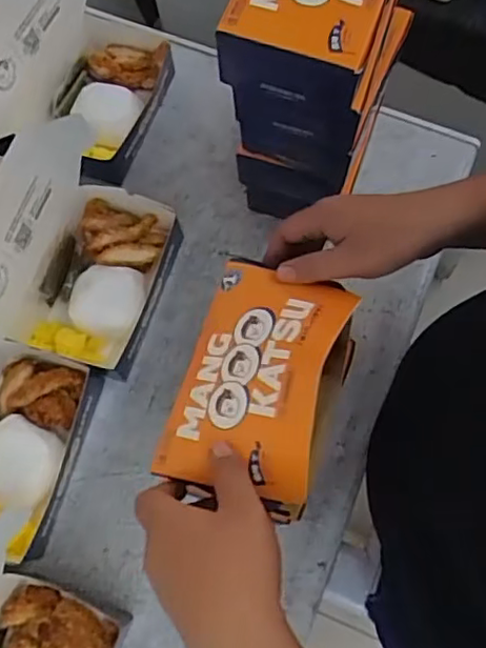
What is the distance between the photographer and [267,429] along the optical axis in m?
0.439

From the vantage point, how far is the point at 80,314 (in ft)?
2.231

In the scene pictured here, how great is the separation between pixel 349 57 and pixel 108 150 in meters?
0.396

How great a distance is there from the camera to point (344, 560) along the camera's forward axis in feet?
2.132

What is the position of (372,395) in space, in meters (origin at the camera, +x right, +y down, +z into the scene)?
(0.136, 0.074, 0.664)

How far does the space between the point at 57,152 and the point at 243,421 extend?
1.240 ft

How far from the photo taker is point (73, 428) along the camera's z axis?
2.126 feet

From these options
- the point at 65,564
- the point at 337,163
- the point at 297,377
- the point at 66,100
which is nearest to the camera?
the point at 297,377

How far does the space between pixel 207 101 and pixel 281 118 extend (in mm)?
277

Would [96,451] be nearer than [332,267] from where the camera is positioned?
No

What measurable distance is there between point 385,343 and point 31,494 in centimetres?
37.8

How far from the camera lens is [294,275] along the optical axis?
48.1 centimetres

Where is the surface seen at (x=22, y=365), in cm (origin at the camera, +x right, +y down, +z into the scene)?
(-22.0, 4.0, 66.3)

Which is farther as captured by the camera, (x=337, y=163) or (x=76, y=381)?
(x=76, y=381)

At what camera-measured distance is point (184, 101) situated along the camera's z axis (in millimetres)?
785

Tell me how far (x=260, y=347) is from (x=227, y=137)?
0.387m

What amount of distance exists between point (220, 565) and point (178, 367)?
1.075 feet

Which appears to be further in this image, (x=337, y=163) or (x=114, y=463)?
(x=114, y=463)

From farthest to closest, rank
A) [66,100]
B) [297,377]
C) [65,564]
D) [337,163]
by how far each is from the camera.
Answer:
[66,100] > [65,564] > [337,163] > [297,377]

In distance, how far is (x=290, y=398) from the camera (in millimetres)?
433

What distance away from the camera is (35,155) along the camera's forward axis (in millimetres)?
652

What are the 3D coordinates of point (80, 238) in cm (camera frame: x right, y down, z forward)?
(-17.9, -9.6, 71.2)

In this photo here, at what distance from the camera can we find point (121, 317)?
0.688 meters
